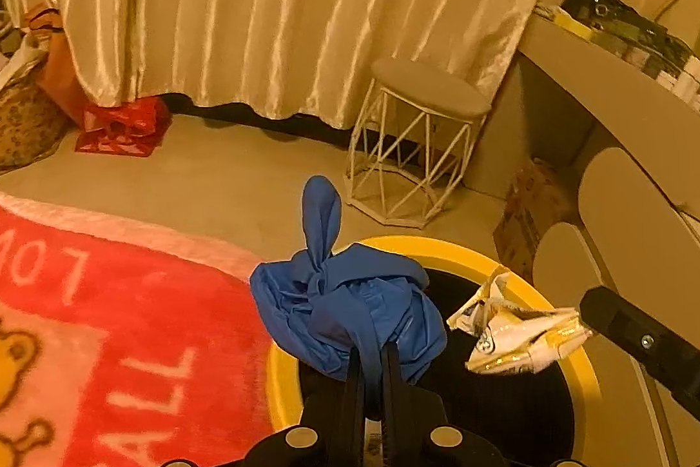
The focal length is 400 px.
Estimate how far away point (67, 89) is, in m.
0.940
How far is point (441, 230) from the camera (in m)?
1.289
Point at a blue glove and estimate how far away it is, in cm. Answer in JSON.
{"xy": [323, 306], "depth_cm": 12.5}
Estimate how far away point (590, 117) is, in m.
1.245
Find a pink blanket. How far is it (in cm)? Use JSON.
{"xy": [37, 355], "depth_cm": 20.3}
